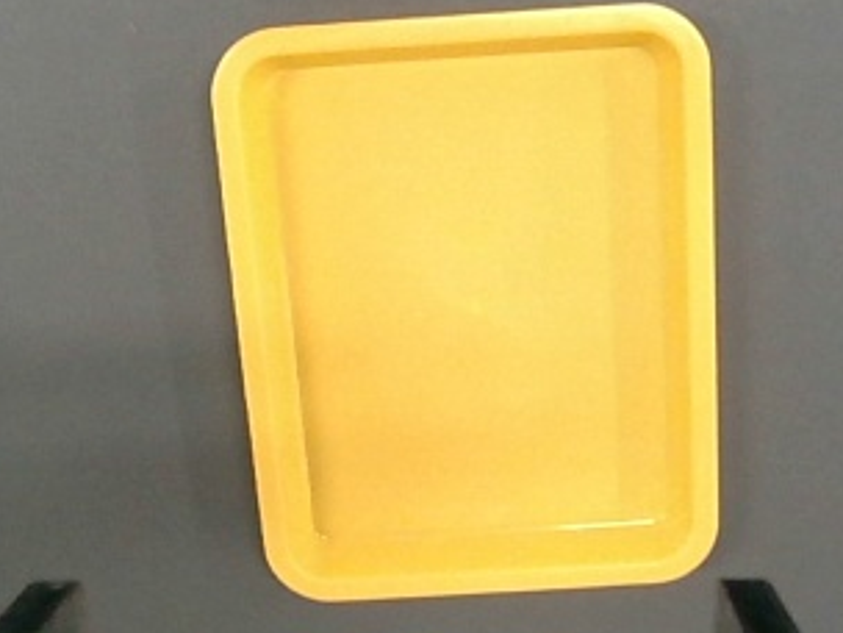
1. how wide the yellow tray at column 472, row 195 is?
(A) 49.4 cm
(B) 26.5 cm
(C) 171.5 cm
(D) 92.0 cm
(B)
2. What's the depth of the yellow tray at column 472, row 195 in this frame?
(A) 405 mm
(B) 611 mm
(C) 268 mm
(B)
